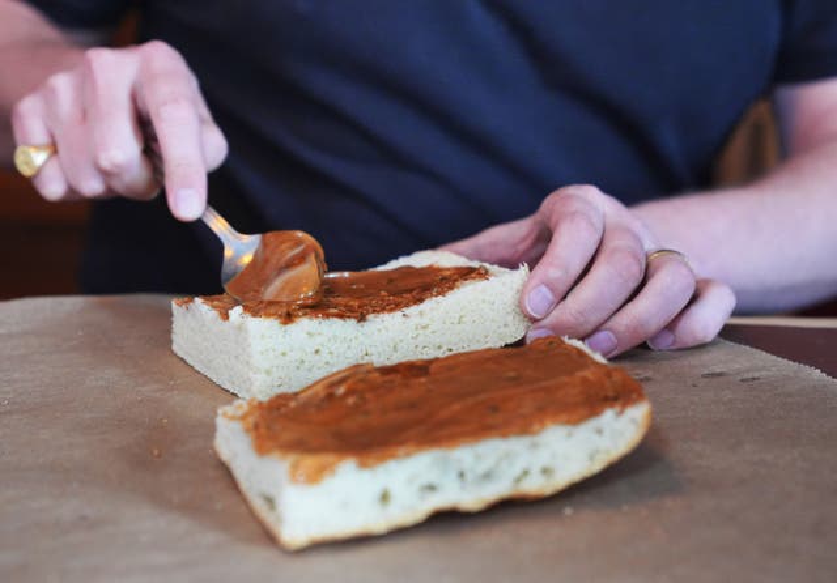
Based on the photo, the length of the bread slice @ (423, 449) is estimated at 0.129 m.
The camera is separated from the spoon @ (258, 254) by 0.586 m.
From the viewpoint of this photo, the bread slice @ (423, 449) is 0.429 m away.
